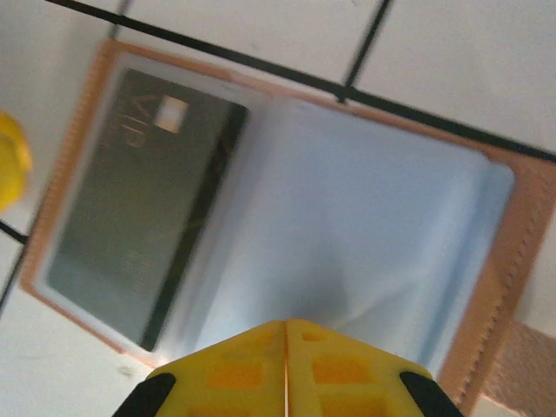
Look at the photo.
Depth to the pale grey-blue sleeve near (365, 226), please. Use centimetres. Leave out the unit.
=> 9.5
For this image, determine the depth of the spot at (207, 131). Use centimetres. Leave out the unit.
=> 11.2
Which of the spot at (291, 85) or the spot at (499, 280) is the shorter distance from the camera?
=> spot at (499, 280)
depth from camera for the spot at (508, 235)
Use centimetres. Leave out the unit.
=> 8.6
